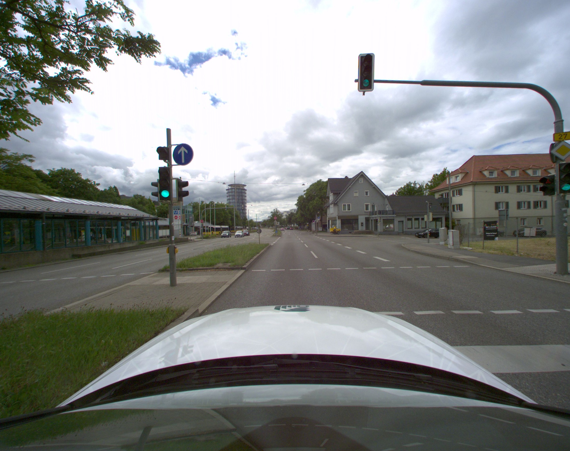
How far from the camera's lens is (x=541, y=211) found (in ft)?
123

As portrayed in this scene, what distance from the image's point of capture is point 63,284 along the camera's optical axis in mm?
6863

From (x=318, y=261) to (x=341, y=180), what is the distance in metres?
40.1

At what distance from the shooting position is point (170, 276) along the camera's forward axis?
7133mm

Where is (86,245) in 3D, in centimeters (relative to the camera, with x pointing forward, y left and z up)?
(1644, 1560, -160)

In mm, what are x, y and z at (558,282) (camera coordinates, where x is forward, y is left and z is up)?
(5646, -7139, -1519)

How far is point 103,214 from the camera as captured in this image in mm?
18370

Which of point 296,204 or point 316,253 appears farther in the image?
point 296,204

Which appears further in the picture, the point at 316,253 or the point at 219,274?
the point at 316,253

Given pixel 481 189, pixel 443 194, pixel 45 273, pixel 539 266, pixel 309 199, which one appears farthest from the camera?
pixel 309 199

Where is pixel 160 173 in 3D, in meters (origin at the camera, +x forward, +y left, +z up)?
(5.50, 3.32, 1.30)

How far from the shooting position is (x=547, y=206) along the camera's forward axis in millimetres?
37621

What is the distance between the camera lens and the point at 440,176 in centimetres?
5079

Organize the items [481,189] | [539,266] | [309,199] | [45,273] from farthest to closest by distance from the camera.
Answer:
[309,199] > [481,189] > [45,273] > [539,266]

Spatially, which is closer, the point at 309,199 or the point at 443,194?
the point at 443,194

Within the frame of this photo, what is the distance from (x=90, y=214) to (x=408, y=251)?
2344cm

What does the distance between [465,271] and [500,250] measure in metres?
5.59

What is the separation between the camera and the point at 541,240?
46.1 ft

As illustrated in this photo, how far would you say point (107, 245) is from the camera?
18210 millimetres

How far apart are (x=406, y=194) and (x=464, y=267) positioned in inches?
1824

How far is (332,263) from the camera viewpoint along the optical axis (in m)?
9.26

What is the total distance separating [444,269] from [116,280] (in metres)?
11.1

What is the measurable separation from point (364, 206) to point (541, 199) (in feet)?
98.2
